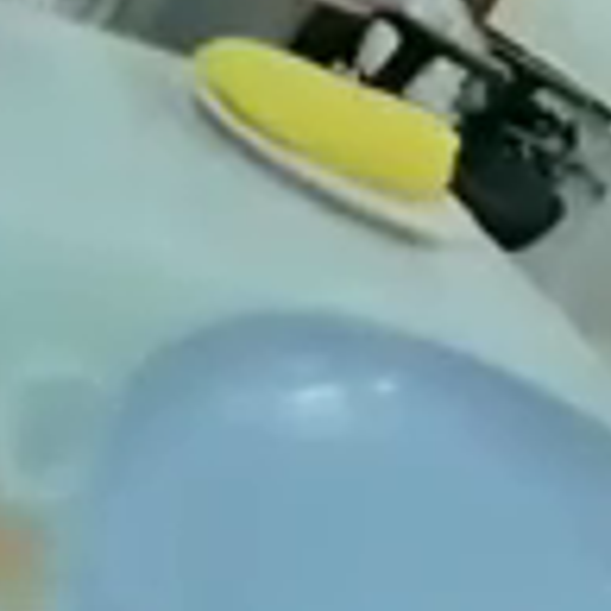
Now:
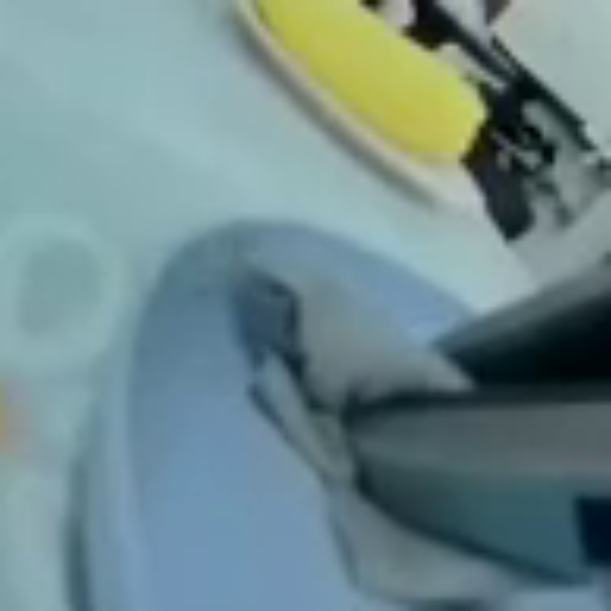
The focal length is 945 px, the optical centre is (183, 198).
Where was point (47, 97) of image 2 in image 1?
[24, 244]
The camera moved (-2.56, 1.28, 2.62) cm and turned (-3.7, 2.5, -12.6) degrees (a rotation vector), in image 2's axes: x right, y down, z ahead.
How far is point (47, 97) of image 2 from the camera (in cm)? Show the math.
Same point in image 1: (24, 244)
Lens distortion: small
Corrected for the turn = (24, 244) rotated by (3.7, -2.5, 12.6) degrees = (-18, 143)
Parallax in x = -18 - 47 = -65 px
Pixels from centre = -18 - 183 = -201 px
Depth = (focal length * move right - pixels from centre * move ahead) / parallax = (945 * (-2.56) - (-201) * 2.62) / (-65) = (-2419.2 - (-526.62)) / (-65) = -1892.58 / (-65) = 29.1 cm
